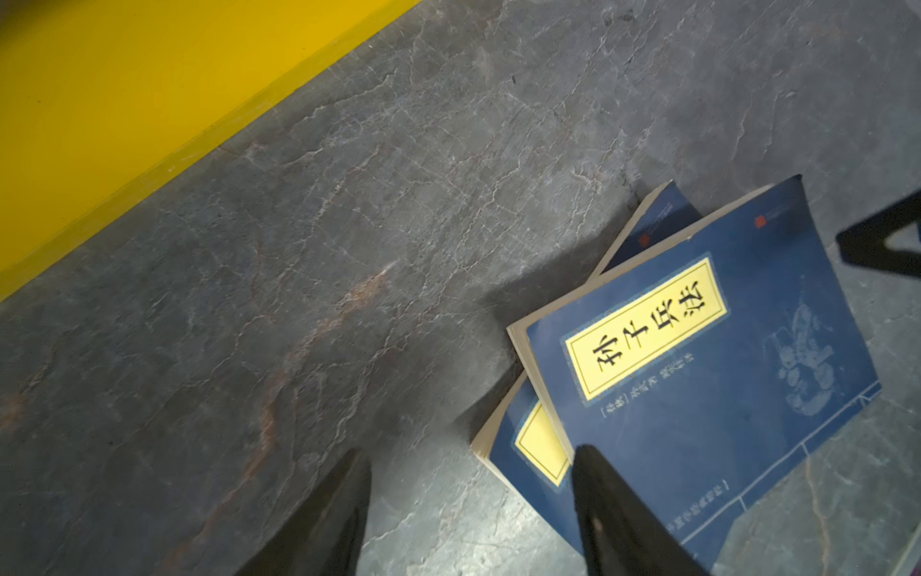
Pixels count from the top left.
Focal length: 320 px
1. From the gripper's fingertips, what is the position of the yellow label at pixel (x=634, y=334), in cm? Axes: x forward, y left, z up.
(6.6, -8.4, 2.7)
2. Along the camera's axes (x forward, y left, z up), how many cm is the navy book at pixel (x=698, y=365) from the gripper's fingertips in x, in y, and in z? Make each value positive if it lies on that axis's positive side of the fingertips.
(7.2, -12.0, 1.2)
